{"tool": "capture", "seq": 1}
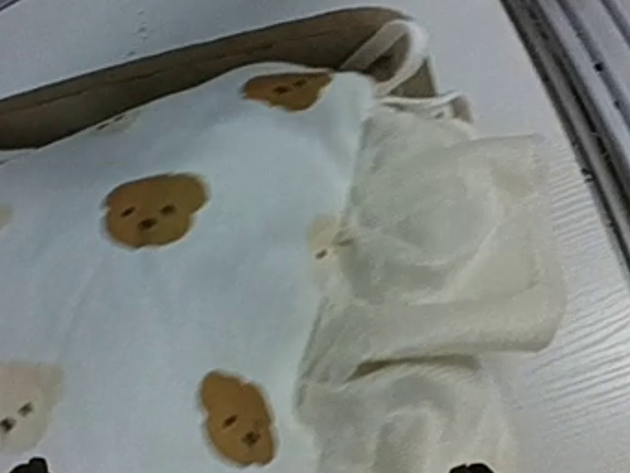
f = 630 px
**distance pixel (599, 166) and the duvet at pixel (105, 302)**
304 millimetres

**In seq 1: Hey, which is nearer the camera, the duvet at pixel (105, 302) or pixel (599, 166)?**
the duvet at pixel (105, 302)

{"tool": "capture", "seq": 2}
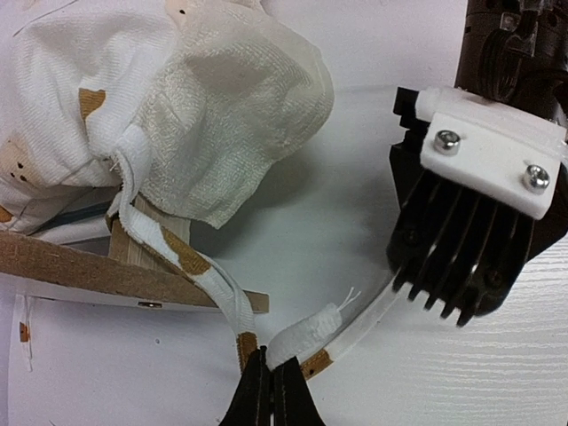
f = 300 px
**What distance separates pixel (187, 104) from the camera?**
118 millimetres

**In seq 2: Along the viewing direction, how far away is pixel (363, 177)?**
218 millimetres

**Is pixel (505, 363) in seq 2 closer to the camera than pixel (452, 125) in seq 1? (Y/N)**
Y

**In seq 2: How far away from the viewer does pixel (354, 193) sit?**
217 millimetres

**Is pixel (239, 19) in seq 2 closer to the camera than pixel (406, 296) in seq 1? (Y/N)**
Y

